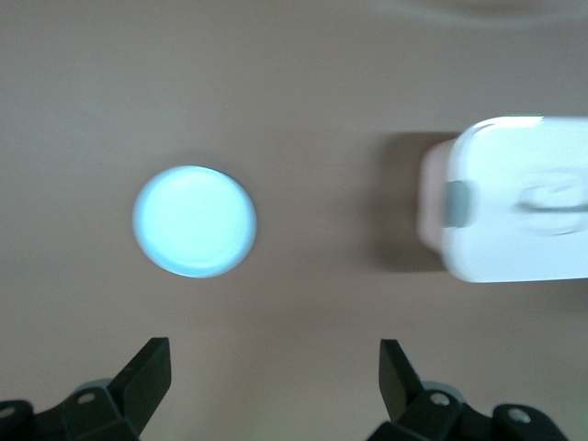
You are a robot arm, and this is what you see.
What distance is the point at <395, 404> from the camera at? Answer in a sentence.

From the viewpoint of this photo, the point at <395, 404> is 12.8 centimetres away.

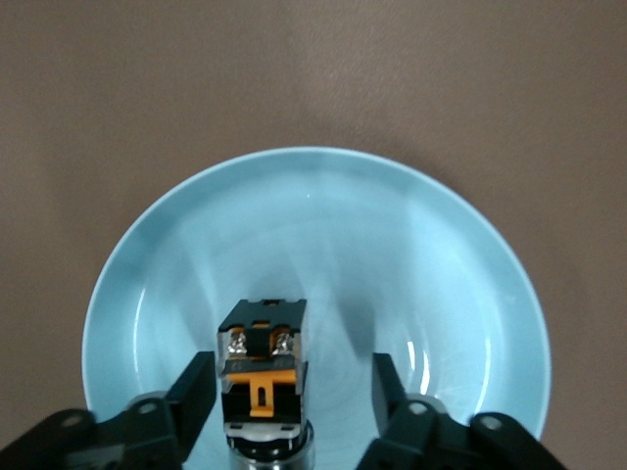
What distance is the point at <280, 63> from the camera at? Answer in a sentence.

From the viewpoint of this photo, the point at <280, 63> is 15.0 centimetres away.

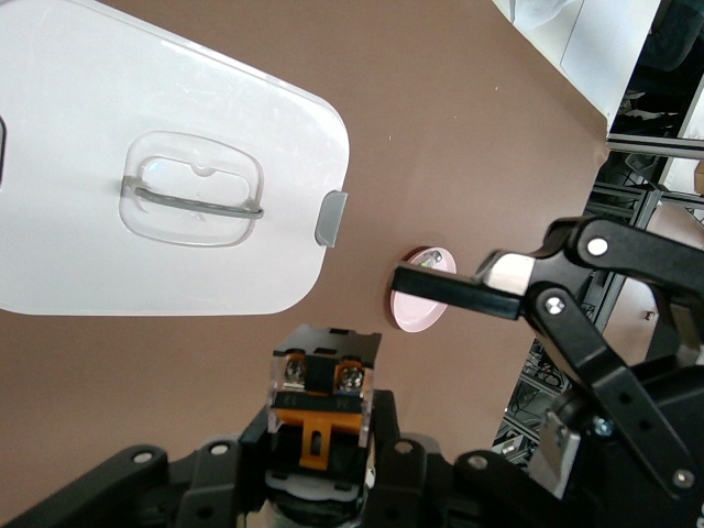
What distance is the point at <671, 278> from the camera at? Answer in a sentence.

From the viewpoint of this photo, the point at <671, 278> is 17.4 centimetres away.

